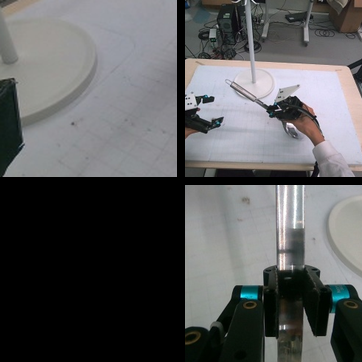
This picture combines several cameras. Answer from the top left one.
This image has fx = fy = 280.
more distant: the point at (121, 98) or the point at (0, 115) - The point at (121, 98).
more distant: the point at (37, 153) or the point at (107, 94) - The point at (107, 94).
more distant: the point at (160, 82) or the point at (132, 49) - The point at (132, 49).
